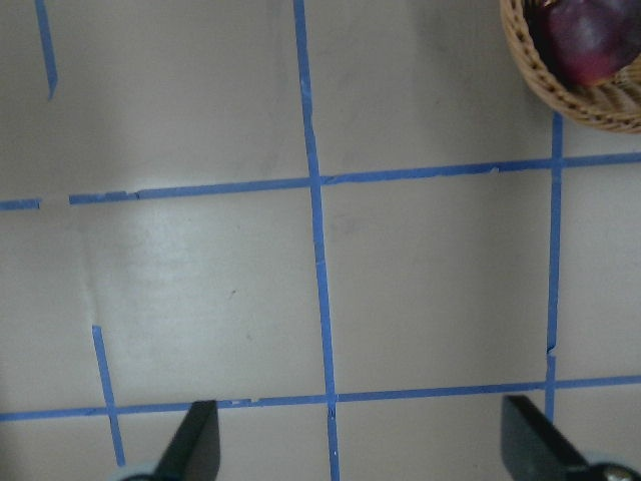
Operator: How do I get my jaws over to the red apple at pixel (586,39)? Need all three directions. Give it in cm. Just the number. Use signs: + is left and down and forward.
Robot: [-19.9, -19.4, 23.4]
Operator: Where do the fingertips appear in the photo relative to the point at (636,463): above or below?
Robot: above
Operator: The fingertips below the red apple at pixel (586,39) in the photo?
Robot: yes
